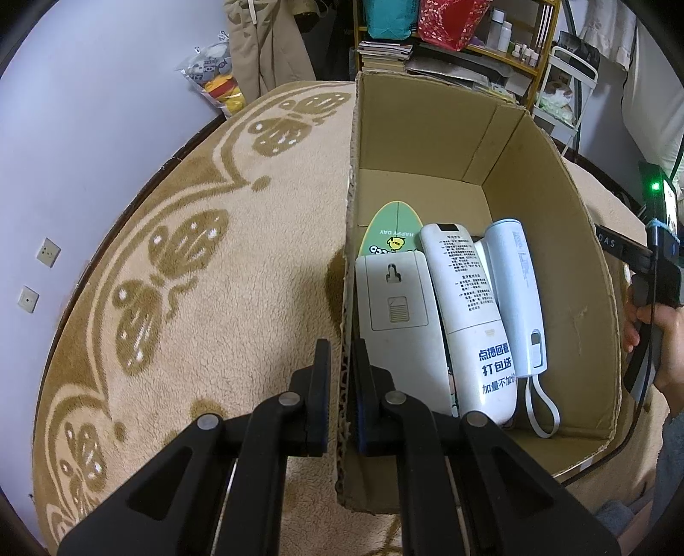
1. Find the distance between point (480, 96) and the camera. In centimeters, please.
14.6 centimeters
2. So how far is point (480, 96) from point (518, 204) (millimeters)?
95 millimeters
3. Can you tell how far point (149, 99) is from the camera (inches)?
24.5 inches
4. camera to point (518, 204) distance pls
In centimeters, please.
17.8 centimeters
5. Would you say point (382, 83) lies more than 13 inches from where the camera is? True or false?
False
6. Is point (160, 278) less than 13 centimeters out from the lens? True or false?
False
